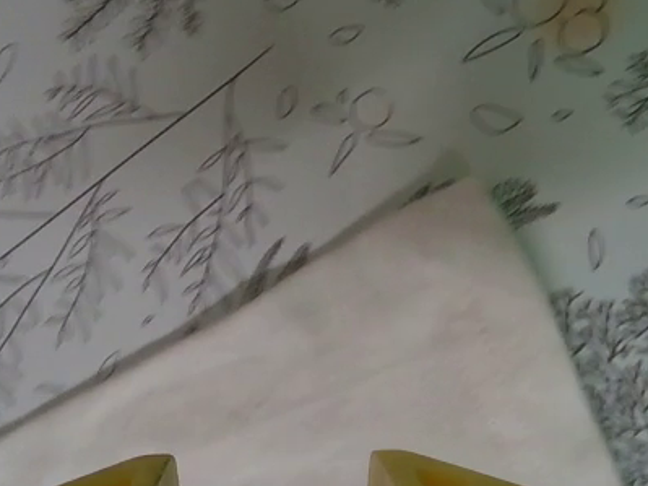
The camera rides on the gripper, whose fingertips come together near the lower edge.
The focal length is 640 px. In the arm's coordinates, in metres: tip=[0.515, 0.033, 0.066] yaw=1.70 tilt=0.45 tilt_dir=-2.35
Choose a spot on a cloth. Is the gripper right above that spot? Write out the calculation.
Cloth: pixel (414, 338)
Where the gripper would land: (333, 383)
Offset right in the image: about 0.018 m
Offset up in the image: about 0.011 m
Image right, in the arm's axes = (cos(yaw), sin(yaw)) = (cos(1.70), sin(1.70)) = (-0.129, 0.992)
Image up, in the arm's axes = (-sin(yaw), cos(yaw)) = (-0.992, -0.129)
Move = offset right * image right + offset up * image up = 0.018 * (-0.129, 0.992) + 0.011 * (-0.992, -0.129) = (-0.013, 0.016) m
Target = tip + move = (0.515, 0.033) + (-0.013, 0.016) = (0.502, 0.049) m
Distance to move = sqrt((-0.013)^2 + 0.016^2) = 0.021 m
Lined up (within 0.02 m)? 0.021 >= 0.02, so no
